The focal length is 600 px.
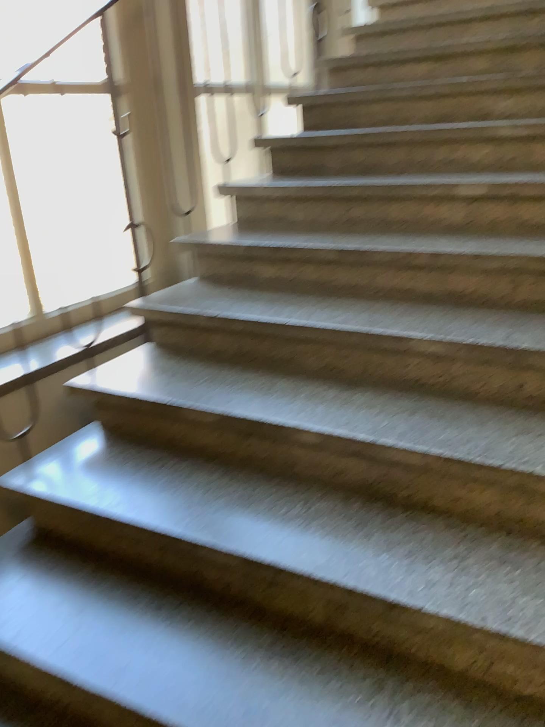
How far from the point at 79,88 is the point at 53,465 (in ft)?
3.61

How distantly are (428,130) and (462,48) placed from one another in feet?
1.99

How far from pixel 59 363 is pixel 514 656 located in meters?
1.65

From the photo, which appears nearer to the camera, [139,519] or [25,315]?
[139,519]

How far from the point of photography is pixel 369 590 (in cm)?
123

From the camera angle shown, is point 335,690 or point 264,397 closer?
point 335,690

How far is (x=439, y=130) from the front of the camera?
241 centimetres

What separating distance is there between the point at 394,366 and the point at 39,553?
1.09 metres

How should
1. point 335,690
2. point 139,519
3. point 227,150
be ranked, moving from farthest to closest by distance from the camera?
point 227,150 → point 139,519 → point 335,690

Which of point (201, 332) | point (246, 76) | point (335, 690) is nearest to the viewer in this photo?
point (335, 690)

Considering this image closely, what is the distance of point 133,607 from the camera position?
141 centimetres

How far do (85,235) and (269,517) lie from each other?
1.45 m

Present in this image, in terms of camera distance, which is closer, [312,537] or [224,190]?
[312,537]

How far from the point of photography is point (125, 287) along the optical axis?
8.76ft

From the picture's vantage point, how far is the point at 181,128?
258 centimetres

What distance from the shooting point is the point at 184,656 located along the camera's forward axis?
50.3 inches

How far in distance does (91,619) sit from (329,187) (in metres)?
1.63

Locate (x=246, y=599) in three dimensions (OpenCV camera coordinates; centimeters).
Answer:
(-5, 55, 136)

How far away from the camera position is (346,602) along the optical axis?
1.28 meters

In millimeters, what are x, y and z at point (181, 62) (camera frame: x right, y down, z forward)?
(-380, -1244, 2568)

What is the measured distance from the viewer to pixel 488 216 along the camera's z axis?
2.02m

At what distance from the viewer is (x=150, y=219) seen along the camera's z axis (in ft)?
7.39

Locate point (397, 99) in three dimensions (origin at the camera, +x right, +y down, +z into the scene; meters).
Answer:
(0.58, -1.17, 2.76)
